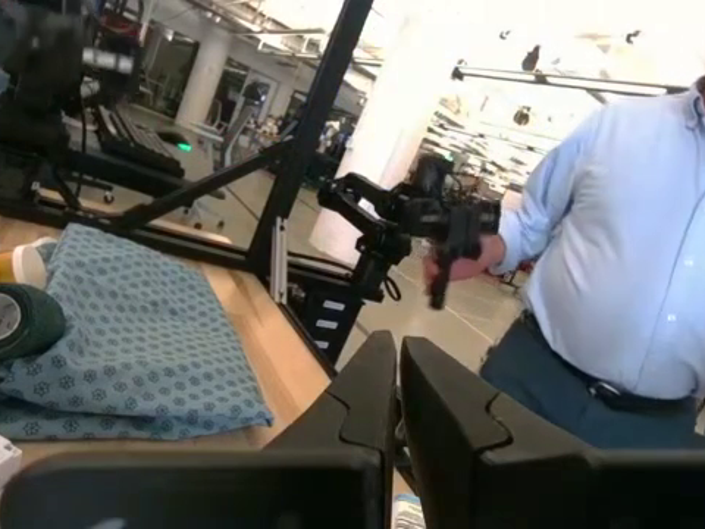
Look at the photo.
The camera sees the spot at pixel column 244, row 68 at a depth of 4.39 m.
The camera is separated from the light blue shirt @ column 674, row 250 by 0.69 m.
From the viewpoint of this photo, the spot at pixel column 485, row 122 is 5.02 m away.
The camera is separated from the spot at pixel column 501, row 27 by 4.91 m.
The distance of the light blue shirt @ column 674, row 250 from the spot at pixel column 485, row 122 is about 4.67 m.
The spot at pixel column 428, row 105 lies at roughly 4.53 m from the camera.
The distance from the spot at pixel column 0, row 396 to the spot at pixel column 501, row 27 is 5.54 m.
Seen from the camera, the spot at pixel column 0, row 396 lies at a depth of 0.31 m.
